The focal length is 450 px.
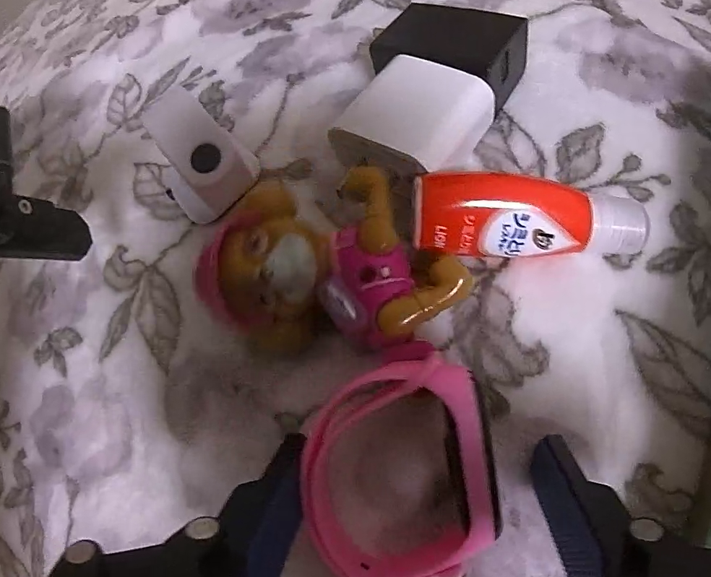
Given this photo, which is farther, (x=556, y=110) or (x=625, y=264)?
(x=556, y=110)

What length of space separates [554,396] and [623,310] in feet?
0.12

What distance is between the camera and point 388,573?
10.3 cm

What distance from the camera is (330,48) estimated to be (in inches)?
7.58

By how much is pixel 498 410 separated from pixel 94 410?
0.15m

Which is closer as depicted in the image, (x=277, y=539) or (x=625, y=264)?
(x=277, y=539)

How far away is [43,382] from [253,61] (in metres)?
0.18

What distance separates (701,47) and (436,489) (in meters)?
0.25

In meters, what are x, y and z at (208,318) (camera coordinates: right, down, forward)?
(-0.052, 0.010, 0.150)

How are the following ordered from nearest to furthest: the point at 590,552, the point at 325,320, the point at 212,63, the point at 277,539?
the point at 590,552
the point at 277,539
the point at 325,320
the point at 212,63

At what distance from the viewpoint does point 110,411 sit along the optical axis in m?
0.15

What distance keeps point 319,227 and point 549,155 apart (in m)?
0.09

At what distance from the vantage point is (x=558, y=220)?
114 mm

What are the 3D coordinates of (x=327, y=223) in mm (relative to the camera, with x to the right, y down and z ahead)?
(-10, -23, 154)

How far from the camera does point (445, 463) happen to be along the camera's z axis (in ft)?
0.38

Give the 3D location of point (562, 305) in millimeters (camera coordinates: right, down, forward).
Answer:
(63, 5, 126)

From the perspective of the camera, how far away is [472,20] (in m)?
0.14

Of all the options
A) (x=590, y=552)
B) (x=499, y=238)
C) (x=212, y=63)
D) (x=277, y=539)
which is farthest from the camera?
(x=212, y=63)

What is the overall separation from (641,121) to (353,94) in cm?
12.0

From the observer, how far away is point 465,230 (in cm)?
11.8

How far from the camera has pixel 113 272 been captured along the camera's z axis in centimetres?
17.0

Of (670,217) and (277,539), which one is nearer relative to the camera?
(277,539)

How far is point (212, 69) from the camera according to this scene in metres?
0.21
